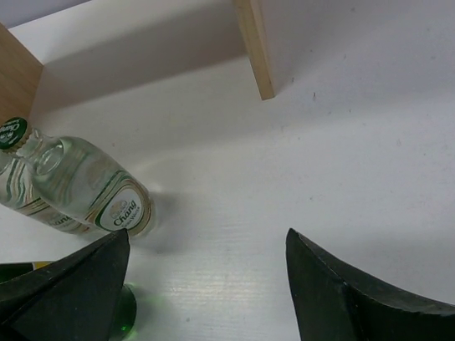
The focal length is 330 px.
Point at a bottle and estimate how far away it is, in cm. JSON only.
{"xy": [78, 179], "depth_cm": 26.6}
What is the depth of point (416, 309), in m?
0.062
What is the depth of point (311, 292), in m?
0.106
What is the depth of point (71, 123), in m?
0.481
